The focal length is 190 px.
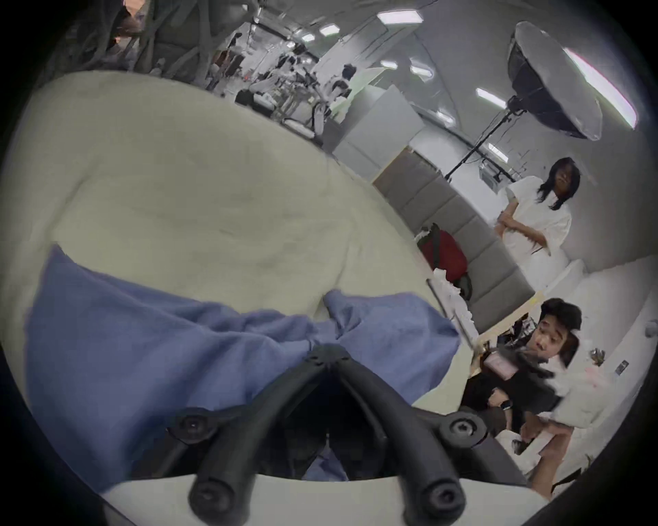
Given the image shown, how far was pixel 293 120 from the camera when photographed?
2329 mm

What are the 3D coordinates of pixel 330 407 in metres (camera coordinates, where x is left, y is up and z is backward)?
(0.000, -0.070, -0.079)

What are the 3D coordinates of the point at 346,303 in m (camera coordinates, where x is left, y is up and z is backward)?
(-0.017, -0.040, -0.192)

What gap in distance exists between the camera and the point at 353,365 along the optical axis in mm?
82

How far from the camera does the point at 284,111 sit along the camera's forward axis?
9.552 ft

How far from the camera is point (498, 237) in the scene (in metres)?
0.677

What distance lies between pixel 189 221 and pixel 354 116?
11.256 feet

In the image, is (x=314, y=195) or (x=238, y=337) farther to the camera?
(x=314, y=195)

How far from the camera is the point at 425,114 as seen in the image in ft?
18.658

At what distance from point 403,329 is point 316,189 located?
37.3 cm

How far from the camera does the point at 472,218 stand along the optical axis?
771 mm

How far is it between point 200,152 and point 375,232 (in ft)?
1.530

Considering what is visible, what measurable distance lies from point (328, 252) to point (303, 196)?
0.147m

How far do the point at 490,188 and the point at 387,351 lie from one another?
6845 millimetres

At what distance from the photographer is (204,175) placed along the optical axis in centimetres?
20.6

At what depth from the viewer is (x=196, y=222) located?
16.0 cm

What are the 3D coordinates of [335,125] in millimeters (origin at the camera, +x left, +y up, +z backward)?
(-102, 2448, -2897)

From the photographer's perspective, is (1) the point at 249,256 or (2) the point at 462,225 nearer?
(1) the point at 249,256

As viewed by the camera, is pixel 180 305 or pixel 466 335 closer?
pixel 180 305

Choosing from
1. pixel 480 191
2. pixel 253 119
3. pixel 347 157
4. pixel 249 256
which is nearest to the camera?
pixel 249 256

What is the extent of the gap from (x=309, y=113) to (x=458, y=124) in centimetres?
633.2

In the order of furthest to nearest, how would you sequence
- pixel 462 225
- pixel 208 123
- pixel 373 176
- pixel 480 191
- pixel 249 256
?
pixel 480 191, pixel 373 176, pixel 462 225, pixel 208 123, pixel 249 256

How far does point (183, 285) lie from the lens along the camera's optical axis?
120 millimetres
